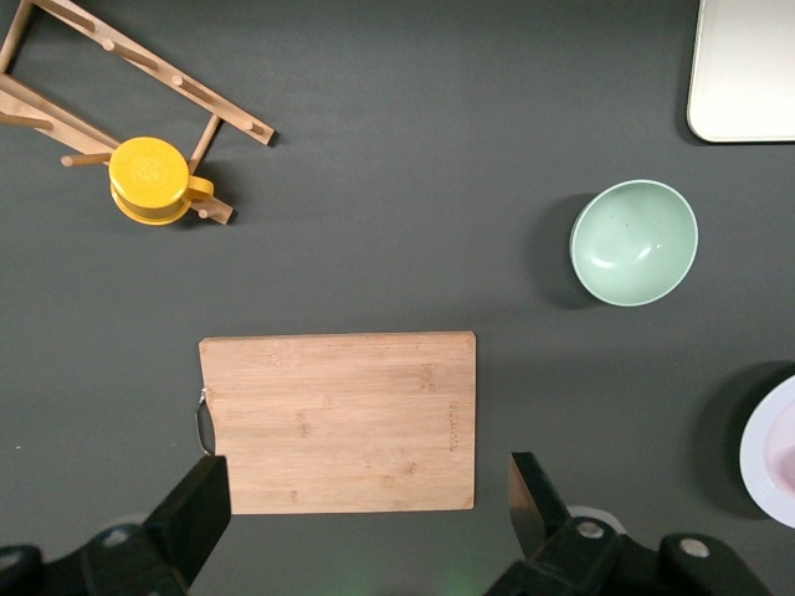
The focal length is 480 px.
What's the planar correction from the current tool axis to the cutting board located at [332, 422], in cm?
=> 8 left / 12 down
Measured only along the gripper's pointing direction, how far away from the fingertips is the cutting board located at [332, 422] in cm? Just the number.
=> 42
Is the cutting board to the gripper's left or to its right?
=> left
